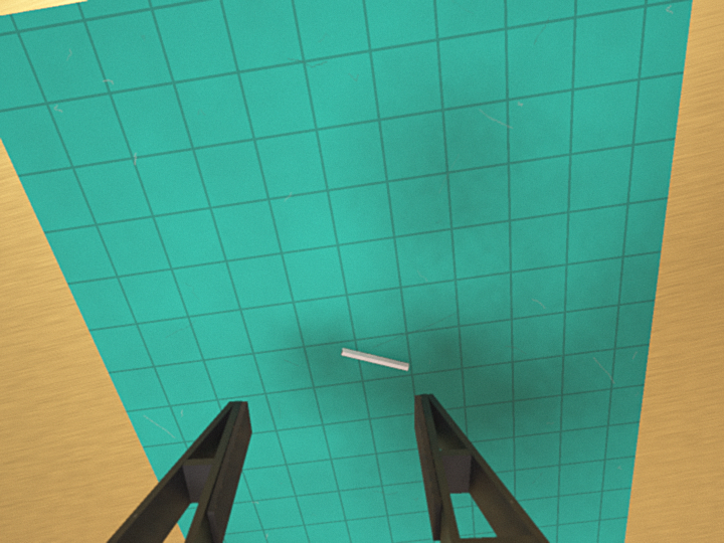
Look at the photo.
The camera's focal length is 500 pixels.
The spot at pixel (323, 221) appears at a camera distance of 8.8 in.
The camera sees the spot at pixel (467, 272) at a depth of 9.3 in.
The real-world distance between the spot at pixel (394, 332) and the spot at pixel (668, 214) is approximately 5.4 in.
